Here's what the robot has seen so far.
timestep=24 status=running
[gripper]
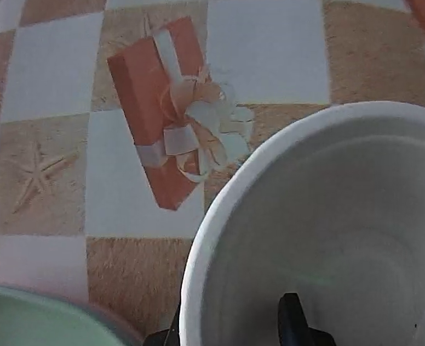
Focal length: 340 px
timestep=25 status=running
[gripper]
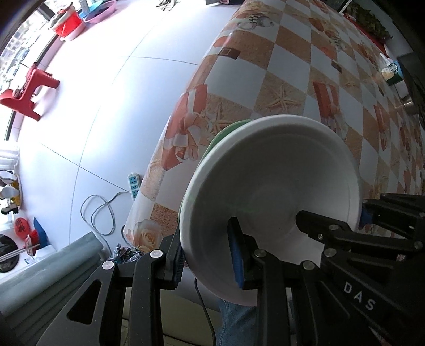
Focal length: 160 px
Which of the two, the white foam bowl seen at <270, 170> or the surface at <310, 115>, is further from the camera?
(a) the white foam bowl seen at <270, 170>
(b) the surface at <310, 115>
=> (b) the surface at <310, 115>
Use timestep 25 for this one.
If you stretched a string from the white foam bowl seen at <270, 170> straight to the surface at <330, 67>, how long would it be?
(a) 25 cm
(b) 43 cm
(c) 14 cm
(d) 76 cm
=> (a) 25 cm
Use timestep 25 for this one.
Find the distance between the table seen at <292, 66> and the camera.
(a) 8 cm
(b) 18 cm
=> (b) 18 cm
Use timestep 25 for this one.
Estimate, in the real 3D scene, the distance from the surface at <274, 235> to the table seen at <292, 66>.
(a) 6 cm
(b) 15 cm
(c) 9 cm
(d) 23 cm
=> (d) 23 cm
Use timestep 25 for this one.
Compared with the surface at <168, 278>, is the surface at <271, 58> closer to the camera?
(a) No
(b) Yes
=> (a) No
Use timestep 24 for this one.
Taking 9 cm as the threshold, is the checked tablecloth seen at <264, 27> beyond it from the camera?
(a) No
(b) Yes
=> (b) Yes
